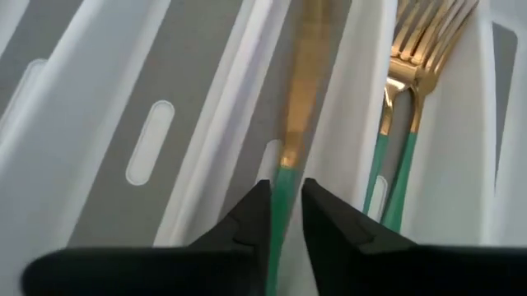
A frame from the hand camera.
tcp to the gold fork near <432, 19> along the approach axis, how far
Use m. Digits only.
0.071
Determine the left-right offset of the gold fork near <432, 19> from the fingertips. Use m. Digits only. Count left as positive.
-0.087
The gripper tips — how far from the slim green handle near <278, 221> (m)? Digits only.
0.013
